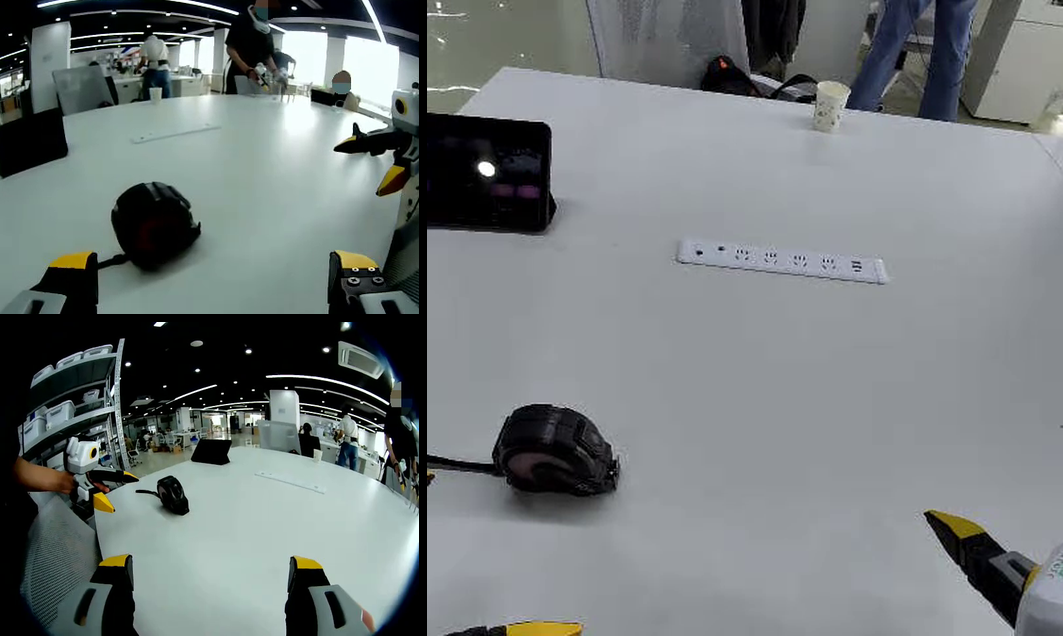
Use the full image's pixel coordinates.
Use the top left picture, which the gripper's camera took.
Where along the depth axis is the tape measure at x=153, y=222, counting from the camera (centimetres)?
17.9
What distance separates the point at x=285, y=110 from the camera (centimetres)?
106.9
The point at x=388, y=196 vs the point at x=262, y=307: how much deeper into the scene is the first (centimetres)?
16.8
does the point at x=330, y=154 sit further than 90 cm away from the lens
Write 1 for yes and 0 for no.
0
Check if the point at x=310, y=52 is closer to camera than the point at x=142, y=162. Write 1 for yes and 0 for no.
0
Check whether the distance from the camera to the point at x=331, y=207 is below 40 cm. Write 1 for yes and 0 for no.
1
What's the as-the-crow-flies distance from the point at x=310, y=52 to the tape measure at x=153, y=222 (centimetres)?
635.3
